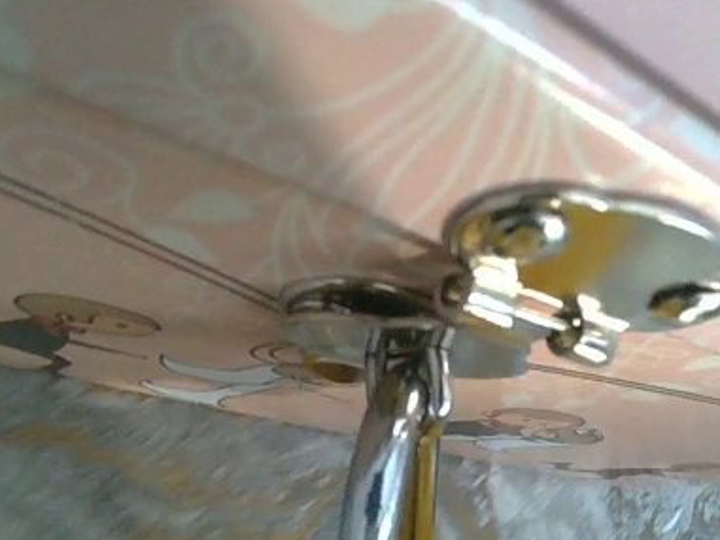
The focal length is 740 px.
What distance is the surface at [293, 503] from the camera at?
~11.3cm.

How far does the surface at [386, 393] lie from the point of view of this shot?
~6.6cm.

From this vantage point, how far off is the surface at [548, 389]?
~8.7cm.

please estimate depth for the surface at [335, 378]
~9.0cm.

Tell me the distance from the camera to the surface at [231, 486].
~10.8cm.

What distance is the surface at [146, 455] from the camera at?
~10.2cm.

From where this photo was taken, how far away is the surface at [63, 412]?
~9.7cm.

